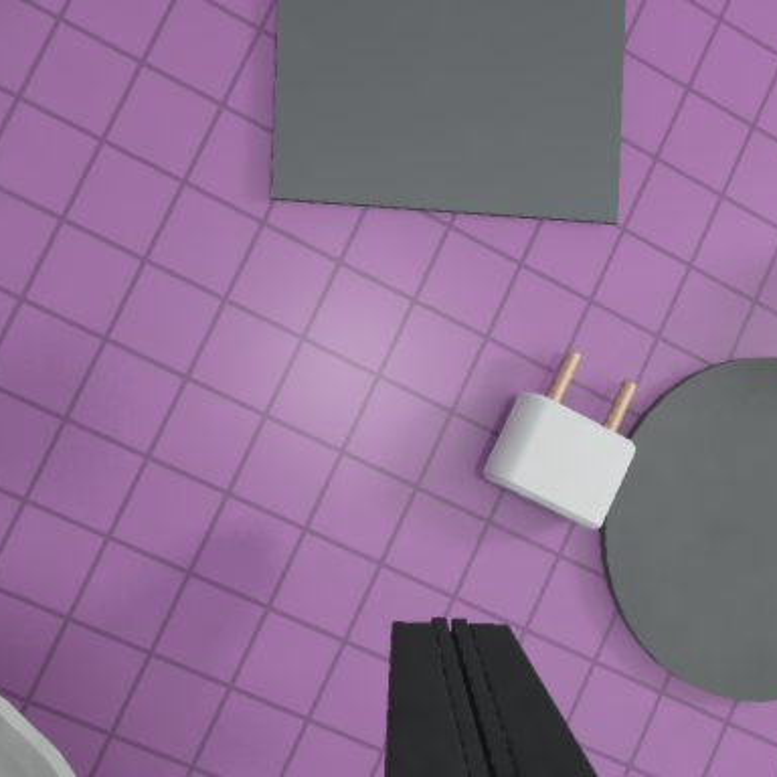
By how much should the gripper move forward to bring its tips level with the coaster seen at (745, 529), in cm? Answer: The coaster seen at (745, 529): 12.9 cm.
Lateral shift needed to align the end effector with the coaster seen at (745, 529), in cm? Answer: It's 10.8 cm right.
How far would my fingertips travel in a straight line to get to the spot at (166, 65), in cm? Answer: 18.0 cm.
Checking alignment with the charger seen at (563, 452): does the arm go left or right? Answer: Right, that's it.
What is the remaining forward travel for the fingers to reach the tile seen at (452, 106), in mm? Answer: Around 145 mm to go.
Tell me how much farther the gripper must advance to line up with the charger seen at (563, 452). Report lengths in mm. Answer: Estimated 115 mm.
